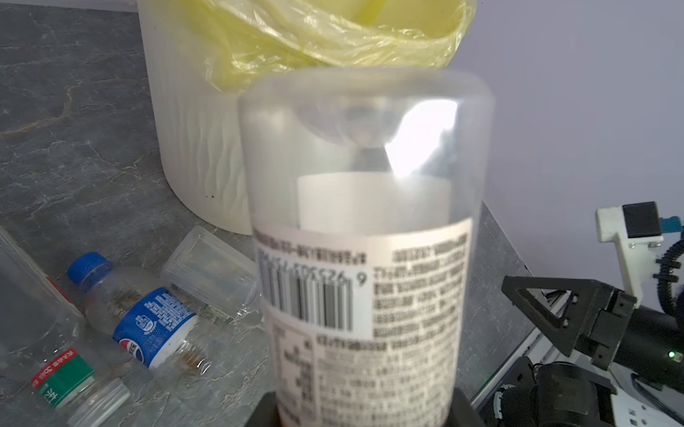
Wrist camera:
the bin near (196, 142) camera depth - 0.300 metres
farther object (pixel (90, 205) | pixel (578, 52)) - Pixel (578, 52)
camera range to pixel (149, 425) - 0.303 metres
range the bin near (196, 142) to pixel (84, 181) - 0.180 metres
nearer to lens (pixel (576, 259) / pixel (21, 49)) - Pixel (21, 49)
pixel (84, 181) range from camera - 0.381 metres
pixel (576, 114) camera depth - 0.557 metres
